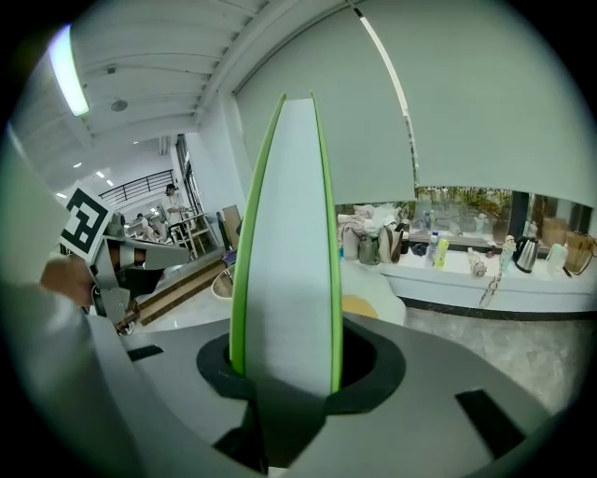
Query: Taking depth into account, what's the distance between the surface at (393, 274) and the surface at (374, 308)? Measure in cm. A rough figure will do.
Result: 30
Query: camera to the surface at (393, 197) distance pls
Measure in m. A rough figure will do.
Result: 0.88
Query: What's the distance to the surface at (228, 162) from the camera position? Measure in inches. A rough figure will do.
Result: 66
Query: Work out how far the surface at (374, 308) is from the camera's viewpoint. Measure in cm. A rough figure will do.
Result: 77
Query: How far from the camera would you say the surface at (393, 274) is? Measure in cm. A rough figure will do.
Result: 89
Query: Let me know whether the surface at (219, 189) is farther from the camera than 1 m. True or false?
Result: True.
